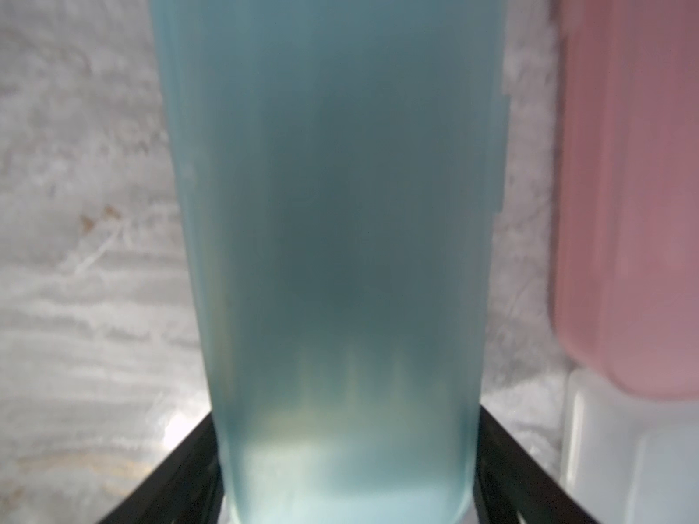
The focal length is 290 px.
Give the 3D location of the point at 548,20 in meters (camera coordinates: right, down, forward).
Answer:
(0.053, -0.059, 0.076)

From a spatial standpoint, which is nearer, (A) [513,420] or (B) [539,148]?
(B) [539,148]

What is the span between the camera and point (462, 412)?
0.075 m

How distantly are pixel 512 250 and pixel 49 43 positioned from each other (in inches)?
5.27

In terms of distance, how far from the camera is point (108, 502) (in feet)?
0.332

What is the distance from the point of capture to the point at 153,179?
0.080 m

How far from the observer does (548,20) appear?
0.076 m

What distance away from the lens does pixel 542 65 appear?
7.9 centimetres

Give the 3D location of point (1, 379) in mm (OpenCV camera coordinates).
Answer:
(-104, 33, 89)

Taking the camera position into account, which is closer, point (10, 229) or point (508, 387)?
point (10, 229)

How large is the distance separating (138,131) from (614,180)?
133mm

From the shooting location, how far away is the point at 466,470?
78 mm

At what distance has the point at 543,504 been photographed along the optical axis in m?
0.060

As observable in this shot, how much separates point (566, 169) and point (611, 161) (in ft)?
0.041

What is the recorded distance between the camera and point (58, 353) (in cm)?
8.8

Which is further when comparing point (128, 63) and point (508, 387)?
point (508, 387)

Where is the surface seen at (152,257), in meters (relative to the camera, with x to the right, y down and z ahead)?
(-0.056, -0.001, 0.084)

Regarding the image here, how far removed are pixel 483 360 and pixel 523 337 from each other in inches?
0.60

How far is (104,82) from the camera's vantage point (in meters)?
0.074

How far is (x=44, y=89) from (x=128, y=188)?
28 mm

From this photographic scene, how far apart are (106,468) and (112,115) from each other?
0.103 m
